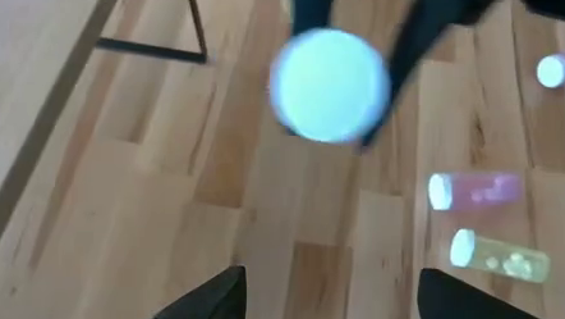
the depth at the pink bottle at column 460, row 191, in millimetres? ~305 mm
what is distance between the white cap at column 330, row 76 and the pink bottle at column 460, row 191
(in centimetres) ~23.3 cm
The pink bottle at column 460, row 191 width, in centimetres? ~2.8 cm
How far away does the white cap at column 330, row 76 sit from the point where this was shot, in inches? ~3.9 in
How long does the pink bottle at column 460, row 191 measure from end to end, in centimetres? ~7.4 cm
